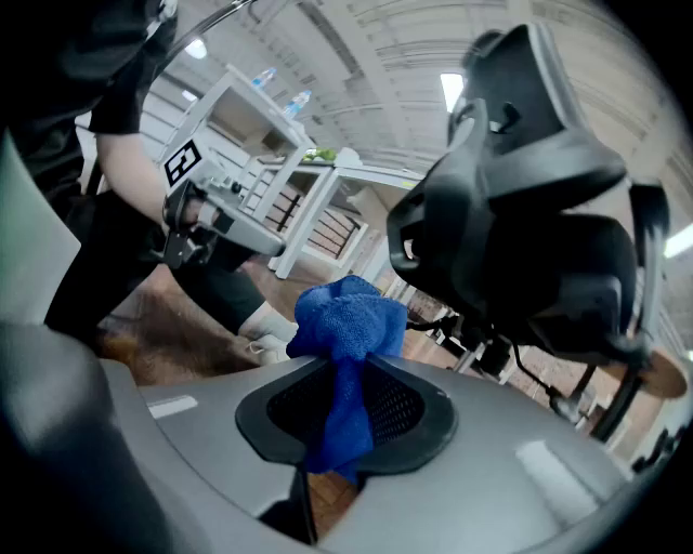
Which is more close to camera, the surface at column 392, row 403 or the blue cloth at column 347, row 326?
That's the surface at column 392, row 403.
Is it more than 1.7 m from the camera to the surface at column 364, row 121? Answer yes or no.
Yes.
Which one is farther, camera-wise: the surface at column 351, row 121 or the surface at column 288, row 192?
The surface at column 351, row 121 is more distant.
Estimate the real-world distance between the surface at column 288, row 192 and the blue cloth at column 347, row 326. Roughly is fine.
Looks like 2.4 m.
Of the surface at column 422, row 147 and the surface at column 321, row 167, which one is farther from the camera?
The surface at column 422, row 147, it's more distant.
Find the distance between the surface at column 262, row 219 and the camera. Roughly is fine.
Around 0.8 m.
